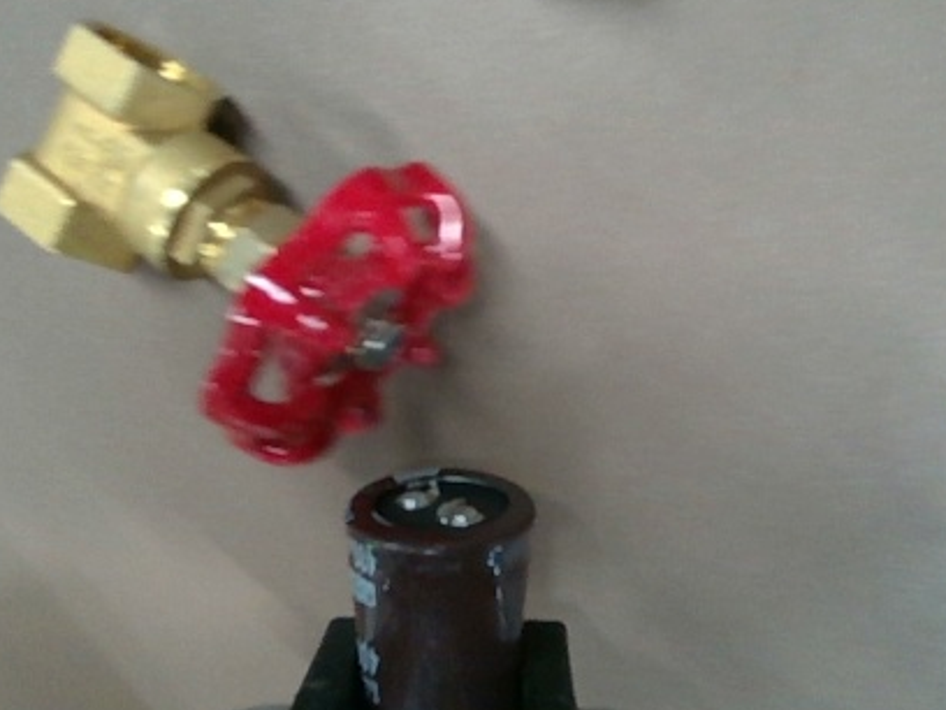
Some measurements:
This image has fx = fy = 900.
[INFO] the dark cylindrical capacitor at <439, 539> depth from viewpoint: 13.1 cm
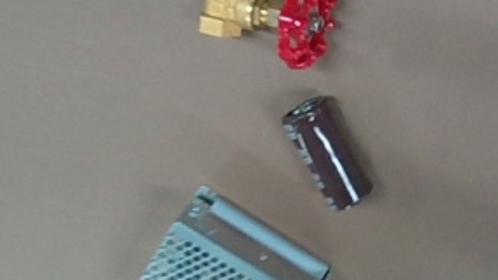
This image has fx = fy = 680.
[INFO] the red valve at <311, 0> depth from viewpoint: 34.5 cm
